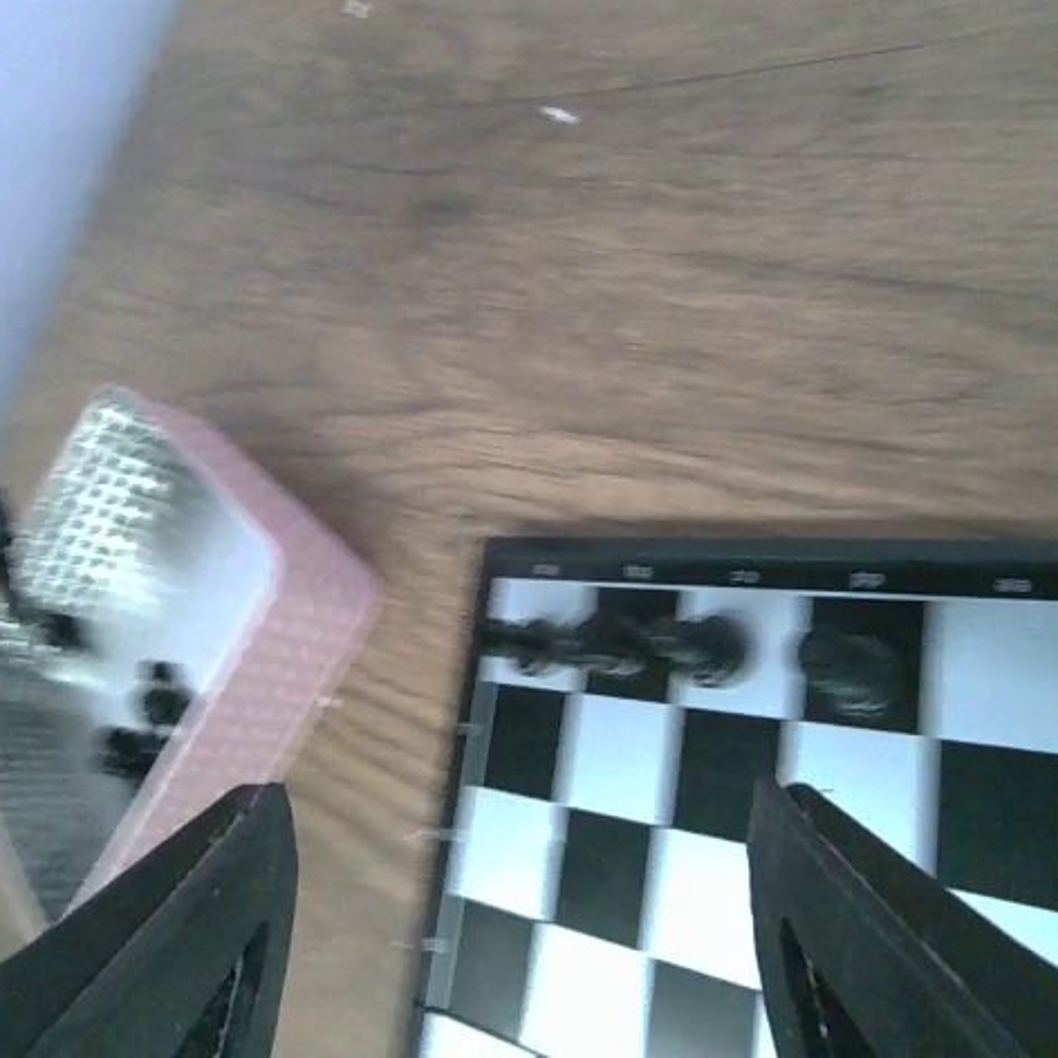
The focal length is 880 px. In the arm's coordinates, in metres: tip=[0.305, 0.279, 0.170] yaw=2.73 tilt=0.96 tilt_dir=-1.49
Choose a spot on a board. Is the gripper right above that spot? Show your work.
Board: pixel (588, 913)
Spot straight below the gripper: (867, 848)
Gap right in the image ≈ -0.071 m
Gap up in the image ≈ -0.017 m
Image right, in the arm's axes = (cos(yaw), sin(yaw)) = (cos(2.73), sin(2.73)) = (-0.916, 0.400)
Image up, in the arm's axes = (-sin(yaw), cos(yaw)) = (-0.400, -0.916)
Move = gap right × image right + gap up × image up = -0.071 × (-0.916, 0.400) + (-0.017) × (-0.400, -0.916) = (0.072, -0.013) m
Target = tip + move = (0.305, 0.279) + (0.072, -0.013) = (0.377, 0.266) m
Length of the move = √(0.072² + (-0.013)²) = 0.073 m
Lined up (within 0.02 m)? 0.073 ≥ 0.02, so no
